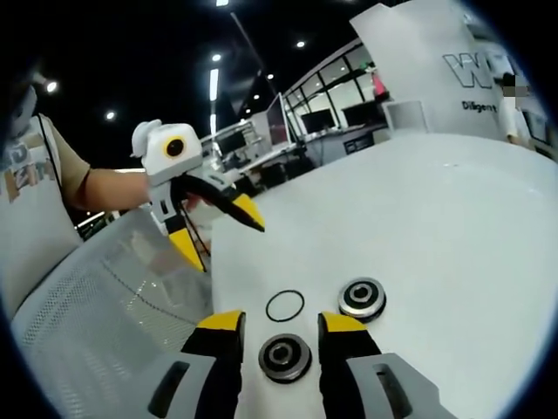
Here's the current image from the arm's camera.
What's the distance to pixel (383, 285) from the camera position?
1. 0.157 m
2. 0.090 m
1
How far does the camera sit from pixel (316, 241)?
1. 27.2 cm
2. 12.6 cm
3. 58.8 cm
1
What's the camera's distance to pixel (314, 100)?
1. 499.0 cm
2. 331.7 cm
2
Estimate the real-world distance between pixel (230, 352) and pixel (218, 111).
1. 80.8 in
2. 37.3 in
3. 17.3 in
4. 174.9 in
4
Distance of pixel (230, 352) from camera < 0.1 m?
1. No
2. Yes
2
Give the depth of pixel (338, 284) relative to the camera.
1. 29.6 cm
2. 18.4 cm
2
